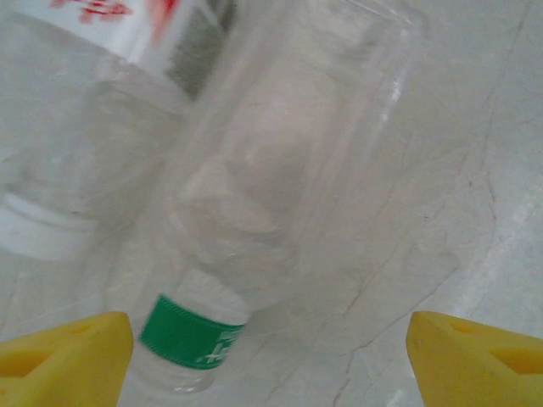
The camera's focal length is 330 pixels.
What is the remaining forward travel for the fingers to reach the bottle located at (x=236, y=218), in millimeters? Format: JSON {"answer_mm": 67}
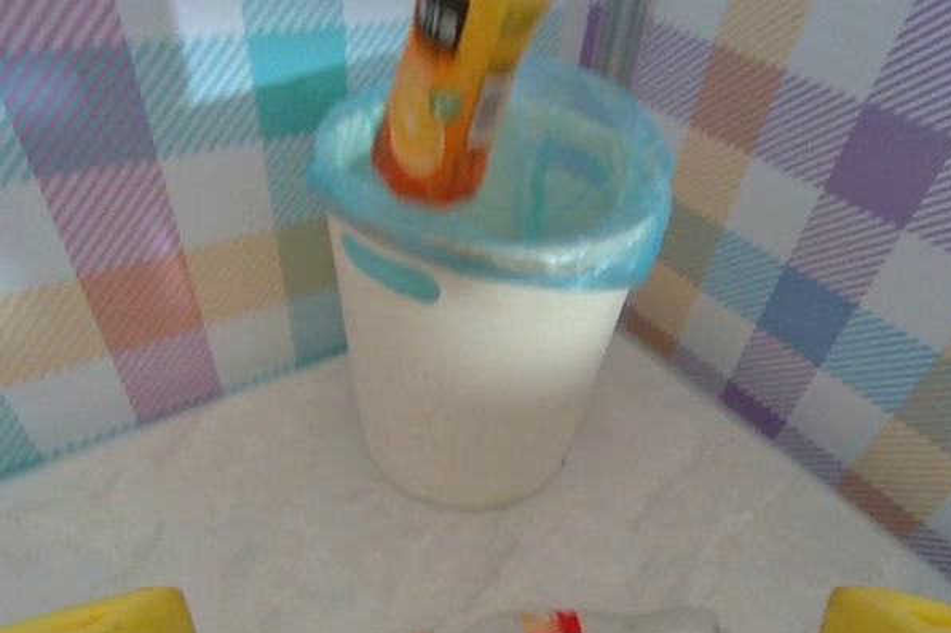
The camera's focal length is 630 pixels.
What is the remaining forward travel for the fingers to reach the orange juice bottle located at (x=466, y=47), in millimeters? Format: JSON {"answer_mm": 248}
